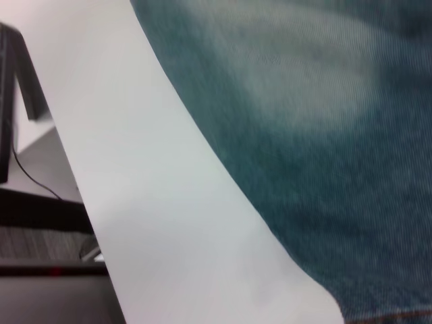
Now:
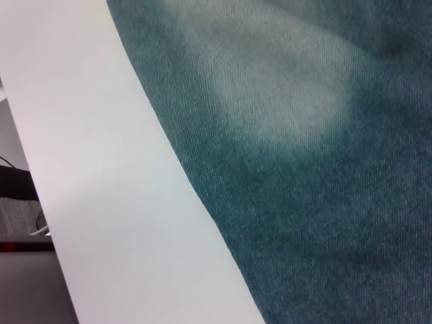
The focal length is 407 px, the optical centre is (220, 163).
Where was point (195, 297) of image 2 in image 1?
[246, 287]
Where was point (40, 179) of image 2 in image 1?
[89, 192]
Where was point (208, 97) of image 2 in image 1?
[240, 96]
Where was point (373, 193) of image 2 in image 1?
[413, 165]
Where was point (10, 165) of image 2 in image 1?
[55, 196]
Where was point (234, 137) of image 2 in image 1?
[269, 130]
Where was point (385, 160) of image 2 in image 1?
[420, 133]
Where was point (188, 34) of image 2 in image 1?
[216, 40]
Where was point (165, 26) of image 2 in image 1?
[194, 37]
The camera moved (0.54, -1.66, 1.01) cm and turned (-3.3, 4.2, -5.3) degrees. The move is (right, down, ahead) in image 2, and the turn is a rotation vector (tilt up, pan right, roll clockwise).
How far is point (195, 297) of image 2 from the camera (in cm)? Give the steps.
Same point in image 1: (246, 287)
Lens distortion: small
With the camera's turn undone = (246, 287) rotated by (3.3, -4.2, 5.3) degrees = (206, 262)
Shift in y = 262 - 297 = -35 px
Pixels from centre = 262 - 163 = 99 px
Depth = (focal length * move down - pixels from centre * move ahead) / shift = (407 * (-1.66) - 99 * 1.01) / (-35) = (-675.62 - 99.99) / (-35) = -775.61 / (-35) = 22.2 cm
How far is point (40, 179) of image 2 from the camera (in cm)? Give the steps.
Same point in image 1: (89, 192)
Lens distortion: small
With the camera's turn undone = (89, 192) rotated by (3.3, -4.2, 5.3) degrees = (54, 155)
Shift in y = 155 - 179 = -24 px
Pixels from centre = 155 - 163 = -8 px
Depth = (focal length * move down - pixels from centre * move ahead) / shift = (407 * (-1.66) - (-8) * 1.01) / (-24) = (-675.62 - (-8.08)) / (-24) = -667.54 / (-24) = 27.8 cm
